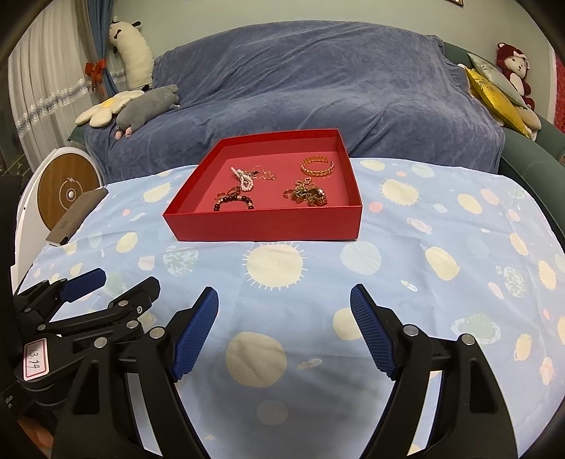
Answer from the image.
Q: Point 353,200 vs point 150,170, which is nearer the lens?
A: point 353,200
Q: depth from camera for point 222,197
A: 0.342 metres
Q: What's the range from the camera to point 380,210?
A: 0.275 metres
Q: Need depth of point 288,194 from the camera.
A: 0.325 metres
Q: How far does point 222,197 sit from point 150,170?
A: 0.825 metres
Q: Find the real distance, not the image one, between point 380,210 and point 427,215.
A: 0.075 metres
